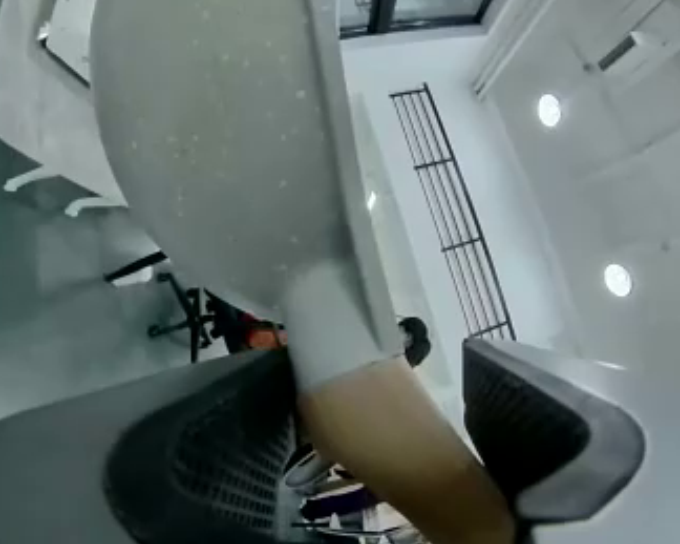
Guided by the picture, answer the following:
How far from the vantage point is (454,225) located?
15.314 ft

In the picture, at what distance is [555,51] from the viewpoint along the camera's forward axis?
3.369 metres

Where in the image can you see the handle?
(401, 452)

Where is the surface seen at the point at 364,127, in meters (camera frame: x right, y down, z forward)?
(0.374, -2.436, 4.958)

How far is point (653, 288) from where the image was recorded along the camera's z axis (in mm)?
3396

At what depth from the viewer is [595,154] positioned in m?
3.587

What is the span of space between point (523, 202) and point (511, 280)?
1369 mm

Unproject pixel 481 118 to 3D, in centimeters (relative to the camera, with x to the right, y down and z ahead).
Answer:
(249.1, -263.8, 475.5)

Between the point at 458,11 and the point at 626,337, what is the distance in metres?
5.855

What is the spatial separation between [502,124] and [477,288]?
3007 millimetres

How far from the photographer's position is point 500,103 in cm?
479.1

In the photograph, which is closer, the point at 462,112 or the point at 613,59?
the point at 613,59

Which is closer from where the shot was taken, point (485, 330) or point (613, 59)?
point (613, 59)

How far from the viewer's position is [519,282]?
15.431 ft

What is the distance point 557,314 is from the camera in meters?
4.737

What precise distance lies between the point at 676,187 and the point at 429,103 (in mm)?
3993

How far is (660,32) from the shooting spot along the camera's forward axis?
1.628 meters

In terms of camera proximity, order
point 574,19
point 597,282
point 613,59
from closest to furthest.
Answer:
point 613,59
point 574,19
point 597,282
